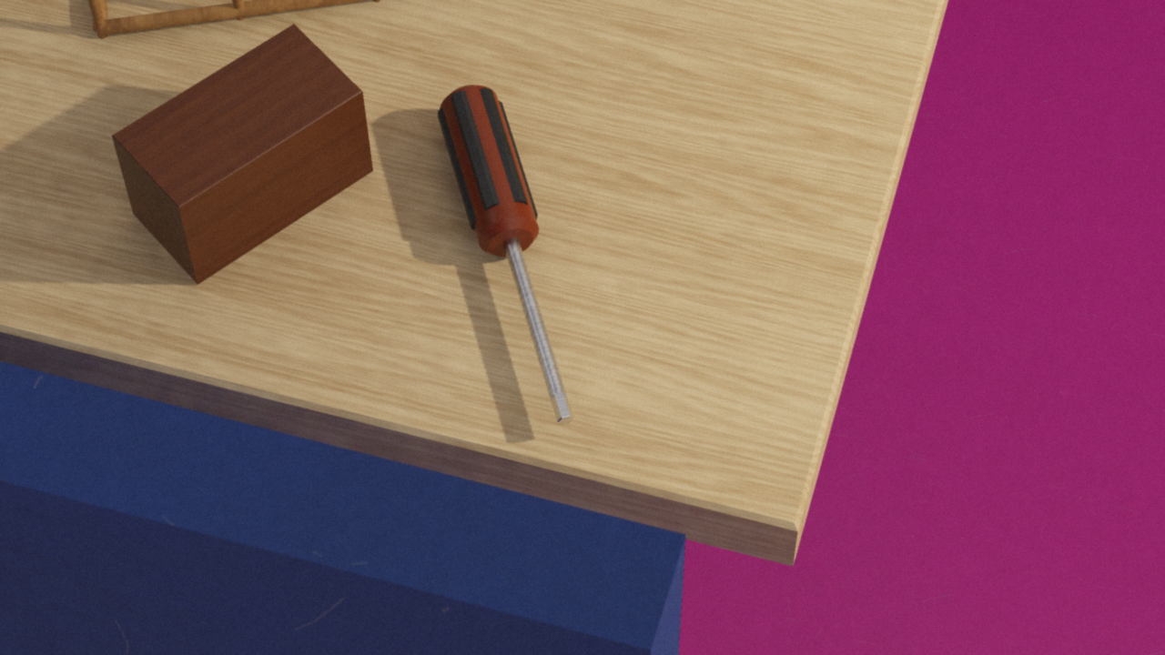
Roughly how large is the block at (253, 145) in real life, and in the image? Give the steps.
Physical span ≈ 9.7 cm
Edges: (139, 220), (352, 82)
Span in the image = sqrt((352 - 139)^2 + (220 - 82)^2) = 254 px
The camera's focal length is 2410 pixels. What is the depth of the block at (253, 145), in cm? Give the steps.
Depth = focal length * physical span / span in the image = 2410 * 9.7 / 254 = 92.0 cm
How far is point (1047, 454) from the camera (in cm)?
174.5
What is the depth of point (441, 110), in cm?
92.2
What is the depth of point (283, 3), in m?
0.965
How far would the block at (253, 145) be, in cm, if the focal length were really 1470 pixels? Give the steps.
Depth = focal length * physical span / span in the image = 1470 * 9.7 / 254 = 56.1 cm
